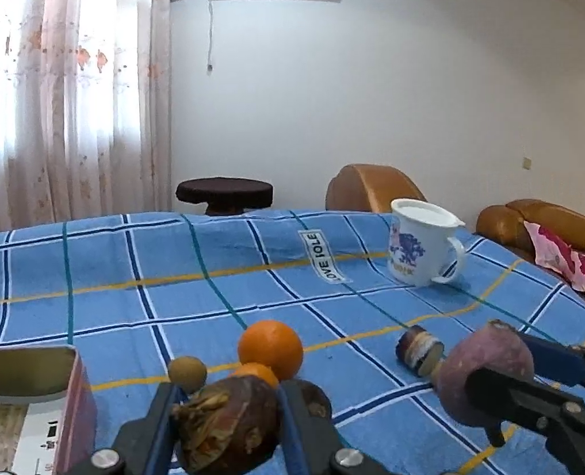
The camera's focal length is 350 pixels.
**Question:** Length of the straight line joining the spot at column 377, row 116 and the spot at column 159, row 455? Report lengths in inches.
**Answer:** roughly 103.9in

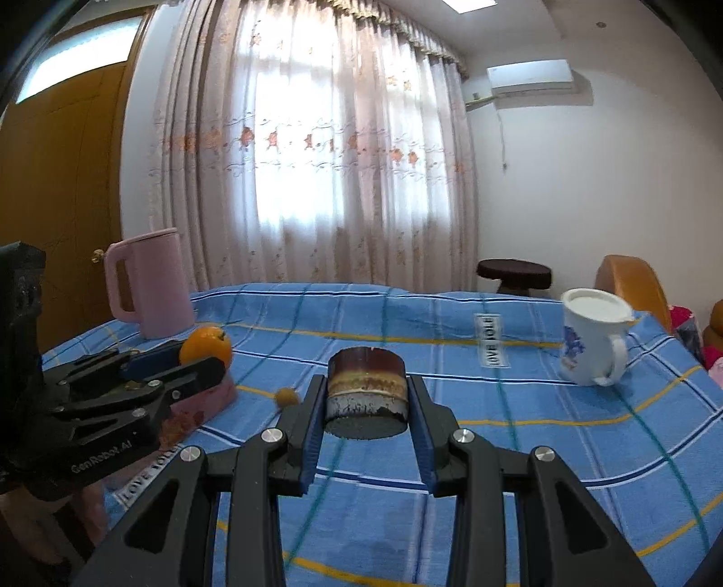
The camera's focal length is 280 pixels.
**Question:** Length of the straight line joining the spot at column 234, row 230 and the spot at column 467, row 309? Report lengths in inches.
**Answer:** roughly 42.0in

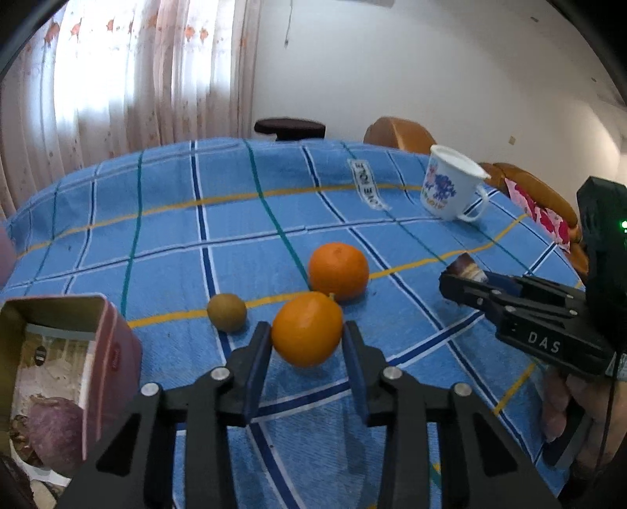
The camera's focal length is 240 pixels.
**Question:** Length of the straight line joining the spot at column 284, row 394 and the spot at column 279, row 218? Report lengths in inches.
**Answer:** roughly 7.3in

